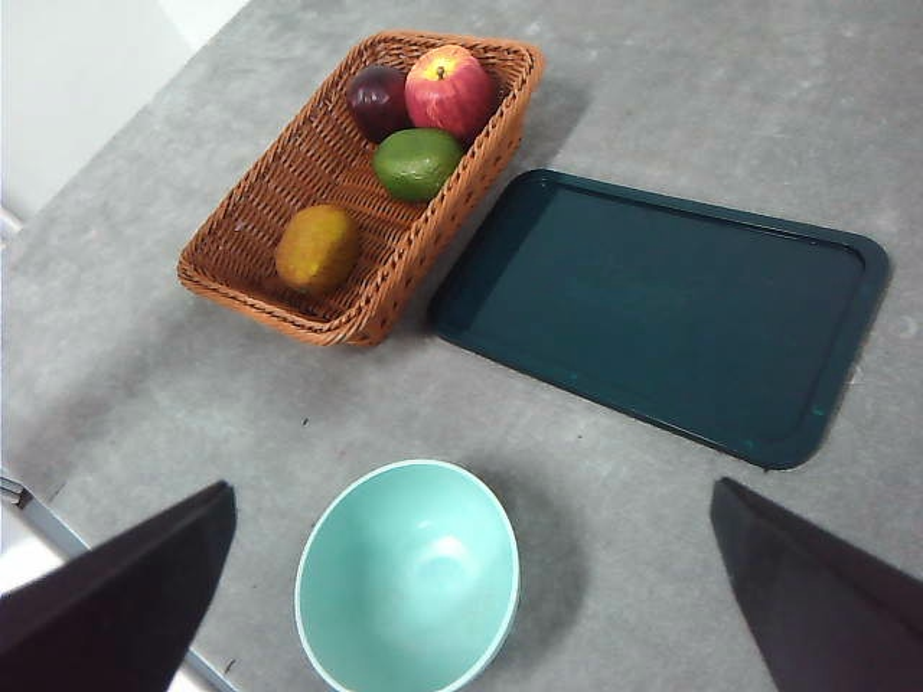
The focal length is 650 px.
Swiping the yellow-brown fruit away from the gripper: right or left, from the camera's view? left
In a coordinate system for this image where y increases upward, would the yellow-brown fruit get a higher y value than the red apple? no
